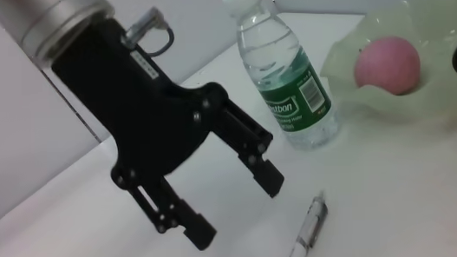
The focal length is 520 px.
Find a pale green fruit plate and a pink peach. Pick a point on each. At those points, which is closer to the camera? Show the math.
Pale green fruit plate: pixel (443, 12), depth ≈ 58.2 cm
Pink peach: pixel (387, 63), depth ≈ 51.4 cm
Depths: 51.4 < 58.2
Answer: pink peach
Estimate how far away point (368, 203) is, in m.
0.439
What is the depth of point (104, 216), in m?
0.653
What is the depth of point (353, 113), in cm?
56.8
